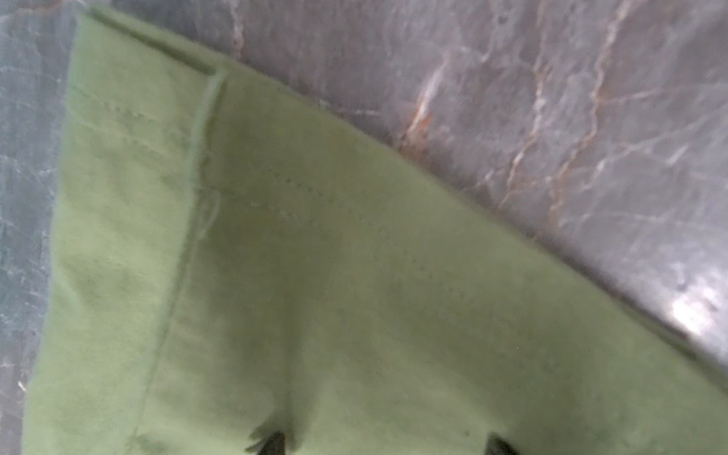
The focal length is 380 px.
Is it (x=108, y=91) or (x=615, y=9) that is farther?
(x=108, y=91)

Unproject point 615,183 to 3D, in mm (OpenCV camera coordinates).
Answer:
(51, -8, 74)

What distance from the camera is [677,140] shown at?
0.069m

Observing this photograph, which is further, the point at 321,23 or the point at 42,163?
the point at 42,163

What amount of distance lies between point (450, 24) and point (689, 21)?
0.141 feet

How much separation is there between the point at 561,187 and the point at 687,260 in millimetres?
28

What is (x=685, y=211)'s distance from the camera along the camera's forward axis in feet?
0.232

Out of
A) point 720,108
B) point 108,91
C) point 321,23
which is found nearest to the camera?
point 720,108

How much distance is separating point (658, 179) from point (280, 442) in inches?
3.96

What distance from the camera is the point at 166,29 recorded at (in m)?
0.102

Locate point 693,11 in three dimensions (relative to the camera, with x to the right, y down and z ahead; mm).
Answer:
(59, -36, 65)

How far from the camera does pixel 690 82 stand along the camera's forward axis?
0.067 m

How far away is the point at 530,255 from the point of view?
0.081m

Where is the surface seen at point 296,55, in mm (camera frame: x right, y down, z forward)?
(-16, -38, 92)

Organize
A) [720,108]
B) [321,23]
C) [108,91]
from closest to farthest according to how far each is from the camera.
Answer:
1. [720,108]
2. [321,23]
3. [108,91]

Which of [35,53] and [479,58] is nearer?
[479,58]

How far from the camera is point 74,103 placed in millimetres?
117

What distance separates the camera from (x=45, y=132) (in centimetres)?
12.4

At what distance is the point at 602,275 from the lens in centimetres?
7.8

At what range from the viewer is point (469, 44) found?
0.078m

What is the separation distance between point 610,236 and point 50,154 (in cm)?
15.7

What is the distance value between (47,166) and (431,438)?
138 mm
